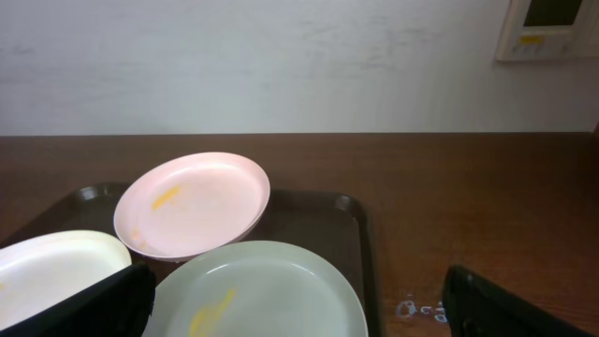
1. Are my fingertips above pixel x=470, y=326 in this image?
Yes
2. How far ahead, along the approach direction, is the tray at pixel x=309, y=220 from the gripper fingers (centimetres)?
25.1 cm
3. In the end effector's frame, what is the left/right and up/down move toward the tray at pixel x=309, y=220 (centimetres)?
Right: 1.4 cm, down: 15.0 cm
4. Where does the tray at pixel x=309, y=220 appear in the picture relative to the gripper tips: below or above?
Above
